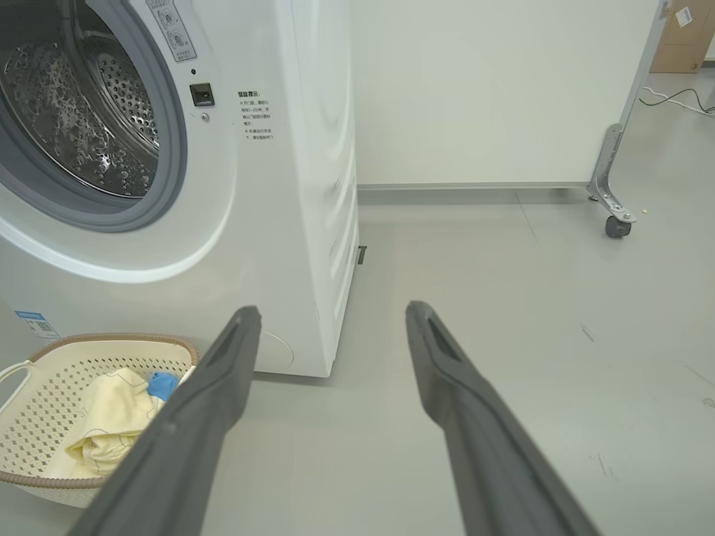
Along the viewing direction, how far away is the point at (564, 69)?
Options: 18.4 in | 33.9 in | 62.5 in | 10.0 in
33.9 in
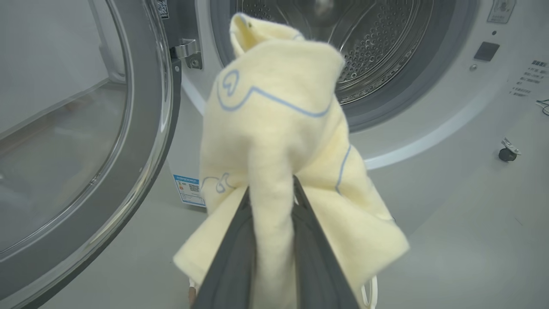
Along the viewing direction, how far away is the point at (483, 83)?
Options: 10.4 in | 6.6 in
10.4 in
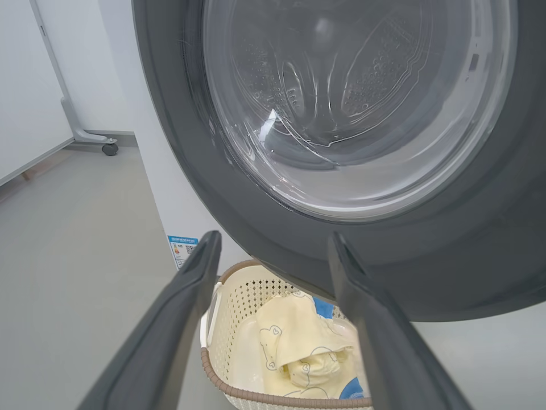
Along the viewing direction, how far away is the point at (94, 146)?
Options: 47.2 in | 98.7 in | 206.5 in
47.2 in
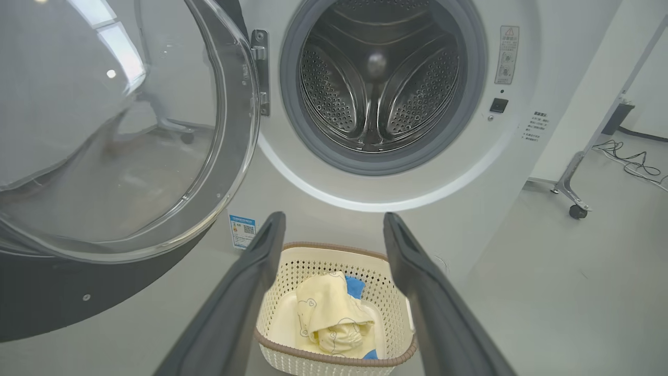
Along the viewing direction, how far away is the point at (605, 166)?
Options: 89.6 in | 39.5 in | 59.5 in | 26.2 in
59.5 in
